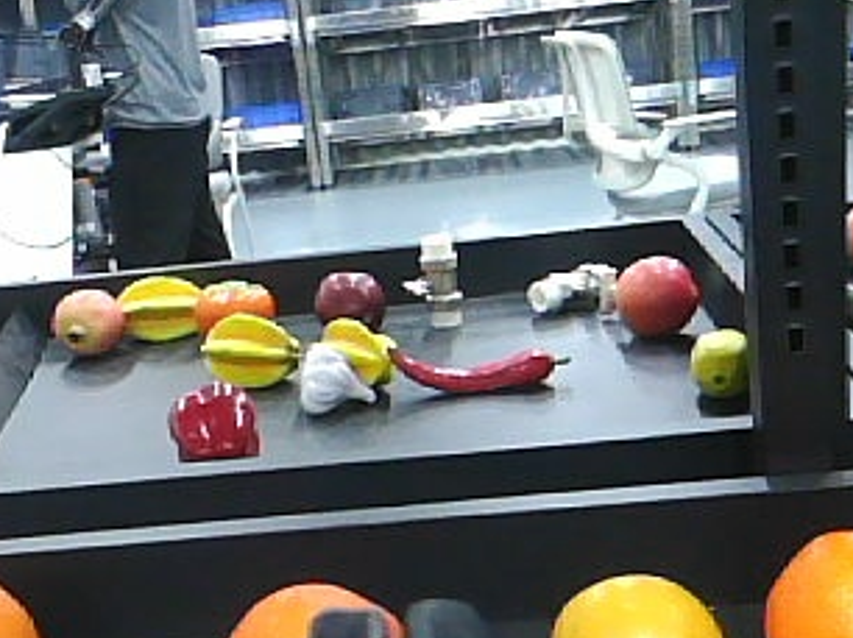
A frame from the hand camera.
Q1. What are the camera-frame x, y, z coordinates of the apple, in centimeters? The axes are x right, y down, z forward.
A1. (25.4, -7.3, 129.9)

